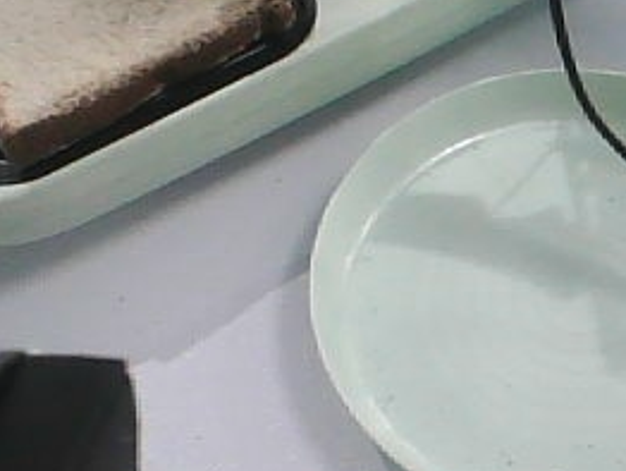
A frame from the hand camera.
What's the z-distance of the spot at (80, 106) from the camera? Answer in a sentence.

From the viewpoint of this photo, the spot at (80, 106) is 38.9 cm away.

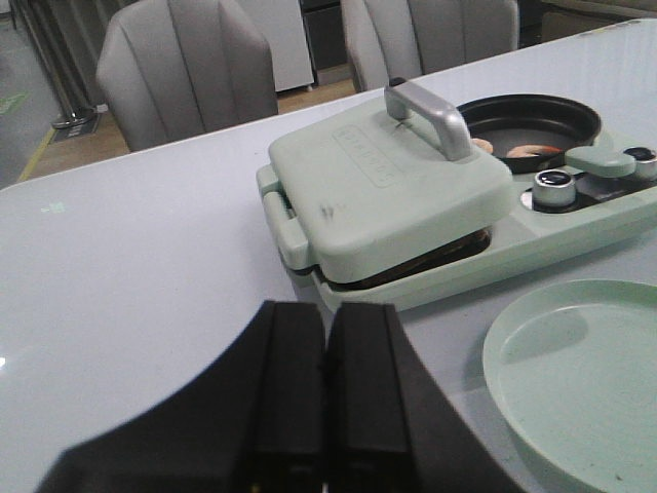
What's the z-distance of the spot at (318, 397) from the camera? Answer in a sentence.

From the viewpoint of this photo, the spot at (318, 397) is 8.2 cm away.

